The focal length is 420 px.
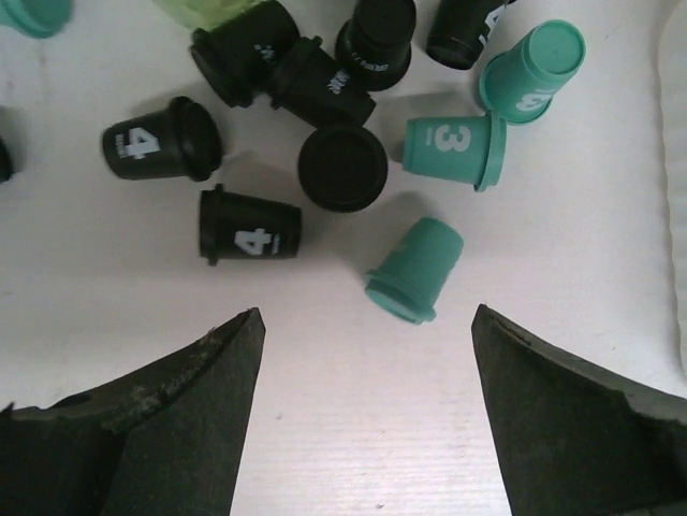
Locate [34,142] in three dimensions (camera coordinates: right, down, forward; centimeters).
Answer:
(-14.4, -5.5, 19.4)

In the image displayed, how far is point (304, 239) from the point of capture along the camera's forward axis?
20.2 centimetres

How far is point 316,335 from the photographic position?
20.5cm

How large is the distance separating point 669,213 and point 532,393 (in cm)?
17.7

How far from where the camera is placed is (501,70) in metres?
0.184

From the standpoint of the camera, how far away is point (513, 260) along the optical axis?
0.208 metres

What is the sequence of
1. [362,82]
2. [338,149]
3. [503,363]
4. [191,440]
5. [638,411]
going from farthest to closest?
[362,82] → [338,149] → [503,363] → [191,440] → [638,411]

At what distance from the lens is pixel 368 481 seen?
209 mm

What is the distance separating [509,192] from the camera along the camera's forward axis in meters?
0.206

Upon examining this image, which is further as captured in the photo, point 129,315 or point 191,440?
point 129,315

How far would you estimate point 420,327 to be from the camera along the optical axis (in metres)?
0.207

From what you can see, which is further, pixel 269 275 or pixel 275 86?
pixel 269 275

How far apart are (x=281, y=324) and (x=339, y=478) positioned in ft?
0.273

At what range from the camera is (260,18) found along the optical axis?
0.562 ft

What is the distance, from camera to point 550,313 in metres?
0.210

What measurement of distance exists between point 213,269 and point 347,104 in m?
0.098

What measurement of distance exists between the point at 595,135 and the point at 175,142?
19.7cm

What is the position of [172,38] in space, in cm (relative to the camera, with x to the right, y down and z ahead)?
(-8.0, -10.4, 19.5)

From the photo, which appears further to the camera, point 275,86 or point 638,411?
point 275,86

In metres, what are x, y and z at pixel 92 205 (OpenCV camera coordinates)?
(-0.119, -0.025, 0.197)

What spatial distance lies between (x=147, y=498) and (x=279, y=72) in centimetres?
15.3

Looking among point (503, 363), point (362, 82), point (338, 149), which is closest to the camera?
point (503, 363)

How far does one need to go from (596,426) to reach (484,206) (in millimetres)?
148
